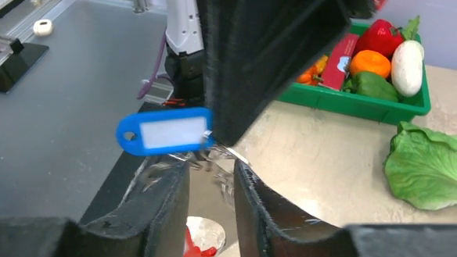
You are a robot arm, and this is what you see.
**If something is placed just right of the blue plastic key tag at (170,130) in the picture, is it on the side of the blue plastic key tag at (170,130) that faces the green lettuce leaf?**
Yes

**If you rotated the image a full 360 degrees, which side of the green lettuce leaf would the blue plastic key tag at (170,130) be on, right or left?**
Left

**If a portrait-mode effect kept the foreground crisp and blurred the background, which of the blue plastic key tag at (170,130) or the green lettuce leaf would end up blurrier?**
The green lettuce leaf

